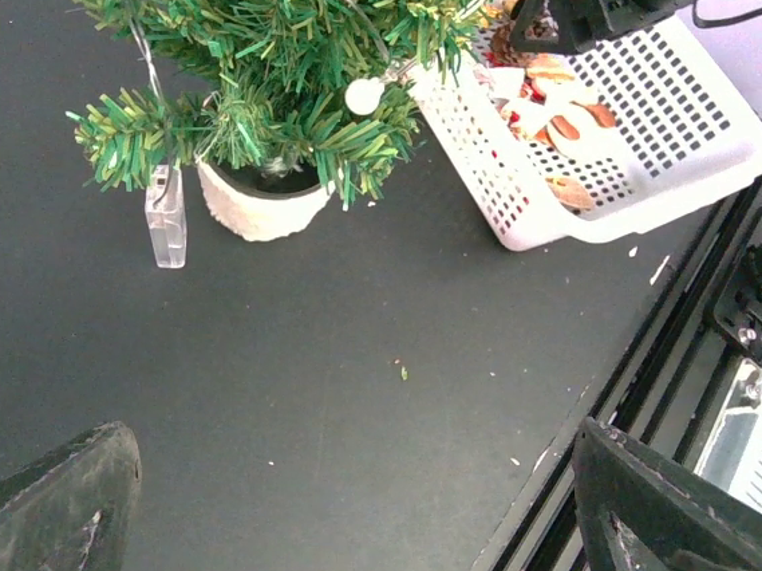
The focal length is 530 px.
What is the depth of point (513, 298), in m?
0.42
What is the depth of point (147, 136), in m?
0.23
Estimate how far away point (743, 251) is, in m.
0.51
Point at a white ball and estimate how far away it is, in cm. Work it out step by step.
Position in the image: (364, 95)
Endpoints: (344, 97), (381, 97)
Size in the image = 381 − 344 = 37 px
Physical size ≈ 1.6 cm
Distance from the camera = focal length × physical size ÷ size in the image = 530 × 1.6 ÷ 37 = 22.9 cm
